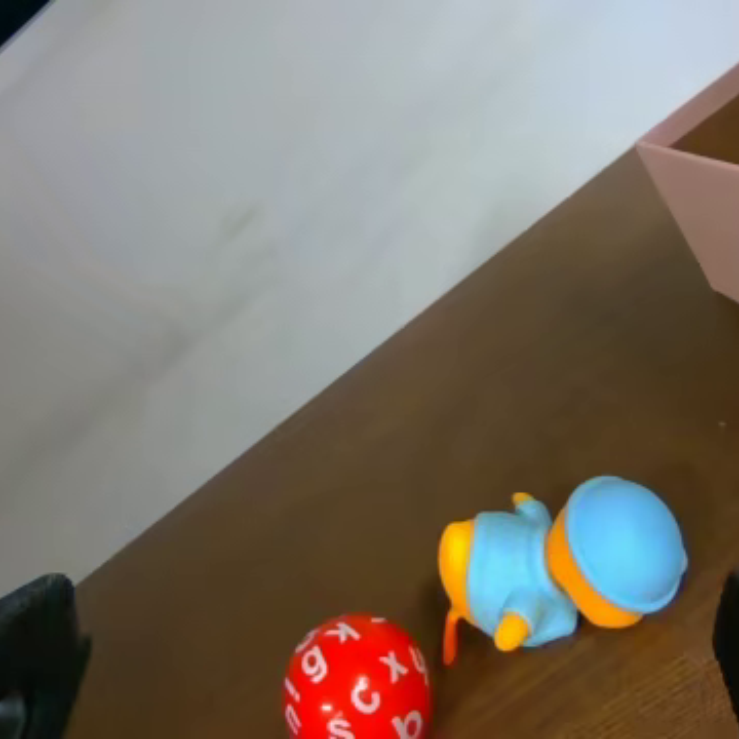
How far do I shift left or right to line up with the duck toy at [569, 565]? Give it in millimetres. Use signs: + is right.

64

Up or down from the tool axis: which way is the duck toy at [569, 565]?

down

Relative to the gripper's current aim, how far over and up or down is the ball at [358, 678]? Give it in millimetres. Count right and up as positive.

-19, -154

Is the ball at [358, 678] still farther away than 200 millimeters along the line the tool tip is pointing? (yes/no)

No

